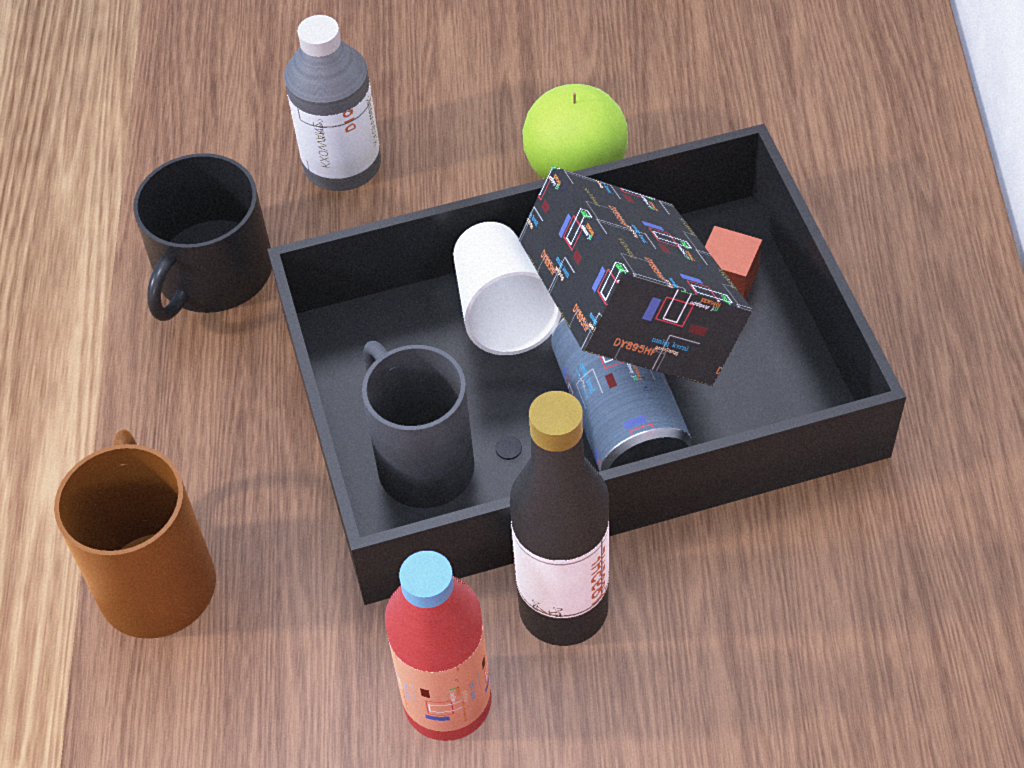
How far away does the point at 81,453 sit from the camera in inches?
90.83

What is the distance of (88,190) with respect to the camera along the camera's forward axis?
256.9cm

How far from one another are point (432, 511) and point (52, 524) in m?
1.16

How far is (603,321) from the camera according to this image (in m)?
1.12

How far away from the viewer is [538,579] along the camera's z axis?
42.95 inches

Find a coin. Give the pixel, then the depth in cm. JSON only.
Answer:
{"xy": [508, 448], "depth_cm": 124.2}

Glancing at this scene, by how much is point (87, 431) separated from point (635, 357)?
135.0cm

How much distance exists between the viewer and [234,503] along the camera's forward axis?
1.23 meters

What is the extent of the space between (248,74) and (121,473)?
0.45 m

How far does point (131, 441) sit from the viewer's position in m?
1.17

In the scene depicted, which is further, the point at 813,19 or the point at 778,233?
the point at 813,19

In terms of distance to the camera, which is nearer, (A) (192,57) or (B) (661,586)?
(B) (661,586)

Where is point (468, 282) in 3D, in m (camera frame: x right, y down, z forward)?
(-0.030, -0.071, 1.232)

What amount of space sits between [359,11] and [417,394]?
1.445ft

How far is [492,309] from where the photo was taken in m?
1.28

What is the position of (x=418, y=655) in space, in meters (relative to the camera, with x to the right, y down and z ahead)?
(-0.055, 0.158, 1.027)

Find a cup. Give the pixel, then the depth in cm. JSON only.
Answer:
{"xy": [507, 301], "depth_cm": 128.7}

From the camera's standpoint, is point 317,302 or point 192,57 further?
point 192,57

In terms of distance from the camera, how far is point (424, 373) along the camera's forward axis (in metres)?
1.20
